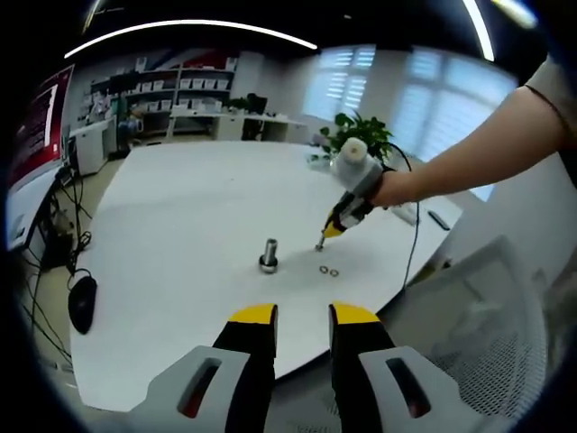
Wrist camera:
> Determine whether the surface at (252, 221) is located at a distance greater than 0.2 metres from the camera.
Yes
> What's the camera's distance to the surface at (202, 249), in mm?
Maybe 351 millimetres.
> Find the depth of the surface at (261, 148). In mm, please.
I'd estimate 1088 millimetres.
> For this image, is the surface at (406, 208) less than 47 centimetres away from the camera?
No
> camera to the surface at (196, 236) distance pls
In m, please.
0.374 metres, roughly.
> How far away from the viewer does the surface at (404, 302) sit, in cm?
Depth: 34.6 centimetres.
